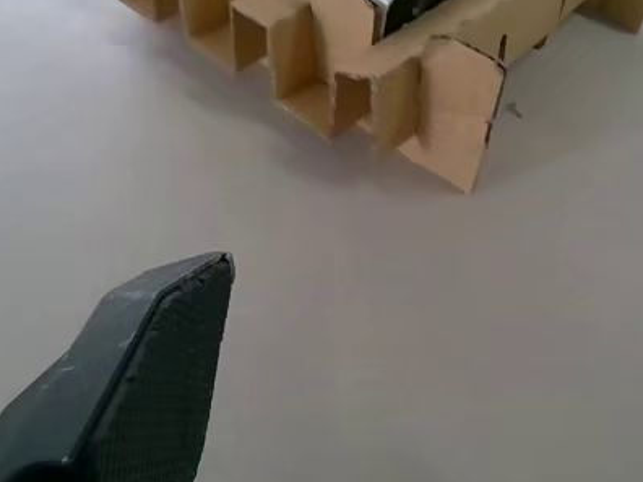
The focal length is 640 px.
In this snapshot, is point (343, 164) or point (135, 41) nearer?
point (343, 164)

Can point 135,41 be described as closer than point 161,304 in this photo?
No

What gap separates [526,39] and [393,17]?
67 mm

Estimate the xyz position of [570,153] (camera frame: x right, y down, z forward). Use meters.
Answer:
(0.081, -0.028, 0.201)

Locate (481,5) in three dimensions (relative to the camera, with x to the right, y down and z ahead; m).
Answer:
(0.051, -0.075, 0.199)

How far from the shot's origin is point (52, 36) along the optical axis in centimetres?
23.3

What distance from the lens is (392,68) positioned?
177 mm

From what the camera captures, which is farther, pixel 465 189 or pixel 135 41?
pixel 135 41

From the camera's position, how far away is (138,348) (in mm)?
69

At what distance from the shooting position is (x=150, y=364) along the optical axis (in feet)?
0.23

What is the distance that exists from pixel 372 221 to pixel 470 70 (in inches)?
1.96

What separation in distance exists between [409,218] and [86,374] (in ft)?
0.42

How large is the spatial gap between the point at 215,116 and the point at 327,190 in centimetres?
4.8

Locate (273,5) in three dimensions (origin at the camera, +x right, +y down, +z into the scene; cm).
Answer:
(-1.5, -7.3, 20.0)

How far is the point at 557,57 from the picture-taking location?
239 mm

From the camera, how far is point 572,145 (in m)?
0.20

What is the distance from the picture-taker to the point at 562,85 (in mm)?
227

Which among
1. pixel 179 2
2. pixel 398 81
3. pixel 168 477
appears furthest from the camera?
pixel 179 2

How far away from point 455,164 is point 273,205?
2.17 inches

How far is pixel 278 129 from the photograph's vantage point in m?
0.21

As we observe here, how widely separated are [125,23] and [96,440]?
0.21 metres

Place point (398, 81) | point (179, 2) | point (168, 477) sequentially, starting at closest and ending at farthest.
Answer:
point (168, 477) < point (398, 81) < point (179, 2)

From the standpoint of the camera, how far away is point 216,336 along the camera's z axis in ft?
0.32
